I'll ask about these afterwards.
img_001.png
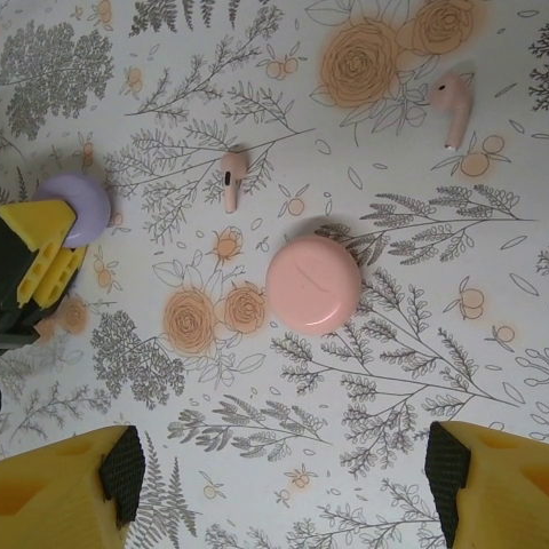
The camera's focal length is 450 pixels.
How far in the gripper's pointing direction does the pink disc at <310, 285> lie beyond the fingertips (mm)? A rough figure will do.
122

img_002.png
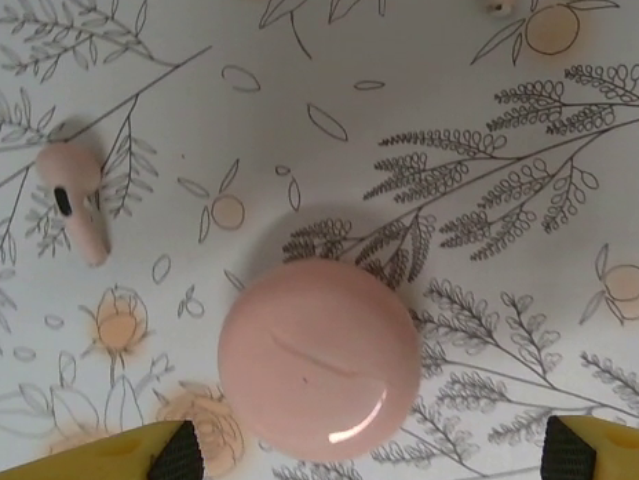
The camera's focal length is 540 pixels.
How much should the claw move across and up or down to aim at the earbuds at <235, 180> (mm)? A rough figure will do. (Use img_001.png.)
25 left and 14 up

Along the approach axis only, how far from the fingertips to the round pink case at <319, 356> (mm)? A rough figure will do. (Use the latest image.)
28

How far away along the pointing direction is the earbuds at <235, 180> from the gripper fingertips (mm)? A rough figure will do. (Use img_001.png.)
177

